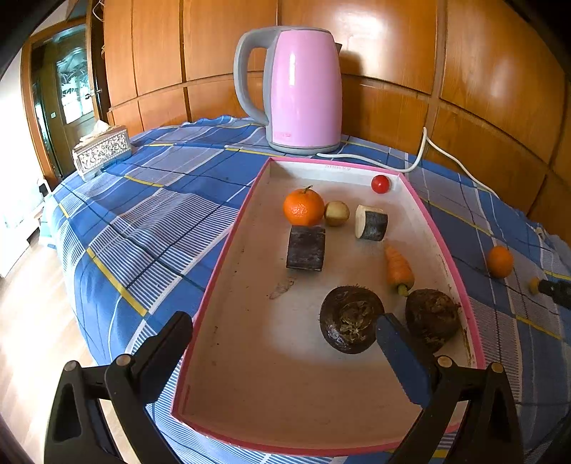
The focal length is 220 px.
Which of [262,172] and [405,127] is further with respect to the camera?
[405,127]

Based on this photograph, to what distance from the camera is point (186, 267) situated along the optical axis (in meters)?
0.182

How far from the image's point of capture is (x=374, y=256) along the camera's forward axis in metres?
0.190

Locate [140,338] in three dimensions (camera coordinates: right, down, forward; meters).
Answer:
(-0.112, 0.071, 0.134)

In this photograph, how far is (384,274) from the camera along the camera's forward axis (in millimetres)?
175

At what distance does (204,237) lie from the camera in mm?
211

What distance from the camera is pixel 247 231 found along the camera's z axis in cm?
20.4

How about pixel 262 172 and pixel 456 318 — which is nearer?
pixel 456 318

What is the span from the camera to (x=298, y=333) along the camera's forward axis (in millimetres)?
141

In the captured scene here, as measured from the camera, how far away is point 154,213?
0.245 metres

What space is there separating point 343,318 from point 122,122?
1.394m

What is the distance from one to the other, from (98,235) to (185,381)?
0.251 m

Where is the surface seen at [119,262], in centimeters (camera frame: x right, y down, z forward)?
(-17.4, 1.5, 18.4)

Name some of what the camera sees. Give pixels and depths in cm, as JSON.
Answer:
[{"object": "tray", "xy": [228, 250], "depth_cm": 16.3}]

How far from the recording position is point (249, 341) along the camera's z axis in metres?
0.136

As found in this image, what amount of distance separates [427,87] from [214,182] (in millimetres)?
490

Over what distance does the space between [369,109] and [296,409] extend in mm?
555

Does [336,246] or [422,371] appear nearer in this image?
[422,371]
